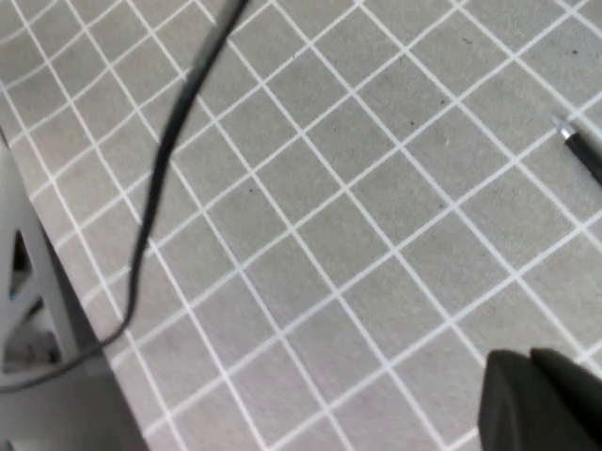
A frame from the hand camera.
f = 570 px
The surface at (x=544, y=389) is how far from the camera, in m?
0.097 meters
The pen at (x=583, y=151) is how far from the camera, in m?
0.275 meters
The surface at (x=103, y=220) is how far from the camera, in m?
0.331 meters
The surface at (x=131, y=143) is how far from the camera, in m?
0.344 meters
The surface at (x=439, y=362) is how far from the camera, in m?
0.265 meters
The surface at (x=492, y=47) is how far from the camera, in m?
0.308 meters
